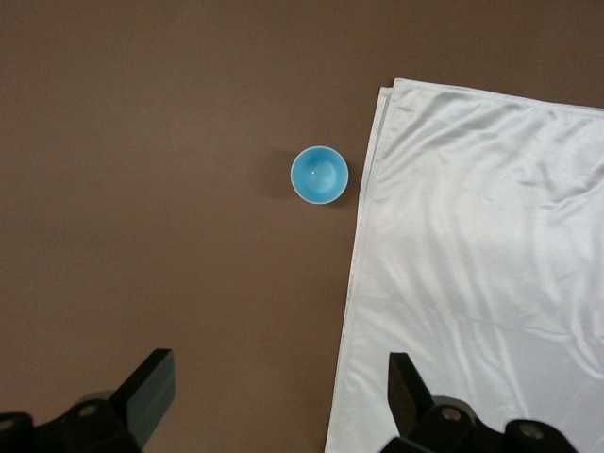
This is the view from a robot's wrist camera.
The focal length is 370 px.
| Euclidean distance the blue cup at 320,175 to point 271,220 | 10.5 centimetres. |
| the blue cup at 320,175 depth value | 55.9 centimetres. |
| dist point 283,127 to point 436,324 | 39.6 centimetres. |
